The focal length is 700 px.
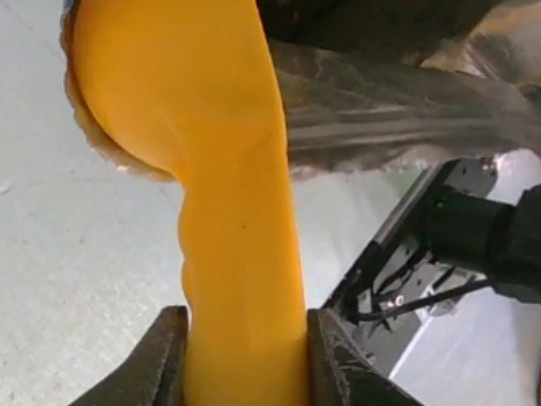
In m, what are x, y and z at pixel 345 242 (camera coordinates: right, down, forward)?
(0.058, 0.031, 0.540)

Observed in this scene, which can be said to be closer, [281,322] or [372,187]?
[281,322]

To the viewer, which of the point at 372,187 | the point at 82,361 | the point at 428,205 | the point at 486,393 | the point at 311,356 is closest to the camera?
the point at 311,356

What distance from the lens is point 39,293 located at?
0.355 m

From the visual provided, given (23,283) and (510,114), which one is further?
(23,283)

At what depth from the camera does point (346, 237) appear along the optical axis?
53.9 cm

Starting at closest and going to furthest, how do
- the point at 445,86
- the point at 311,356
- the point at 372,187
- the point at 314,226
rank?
the point at 311,356 < the point at 445,86 < the point at 314,226 < the point at 372,187

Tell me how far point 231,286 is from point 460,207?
0.484 m

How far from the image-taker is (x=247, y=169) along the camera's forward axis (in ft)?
0.456

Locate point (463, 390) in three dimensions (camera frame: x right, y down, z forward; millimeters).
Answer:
(210, 204, 749)

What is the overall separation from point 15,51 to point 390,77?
0.184 m

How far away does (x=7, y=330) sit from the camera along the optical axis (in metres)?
0.345

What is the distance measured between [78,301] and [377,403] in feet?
1.007

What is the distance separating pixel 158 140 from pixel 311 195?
35.2cm

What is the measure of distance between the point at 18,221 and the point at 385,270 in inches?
12.51

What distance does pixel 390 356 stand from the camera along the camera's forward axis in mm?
612

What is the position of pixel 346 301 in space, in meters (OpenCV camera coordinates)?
(0.060, 0.078, 0.548)

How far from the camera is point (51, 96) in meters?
0.341

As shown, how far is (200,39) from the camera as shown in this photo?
149 mm

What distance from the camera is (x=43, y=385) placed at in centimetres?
36.6

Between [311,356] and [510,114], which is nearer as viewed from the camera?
[311,356]

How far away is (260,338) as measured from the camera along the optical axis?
119mm
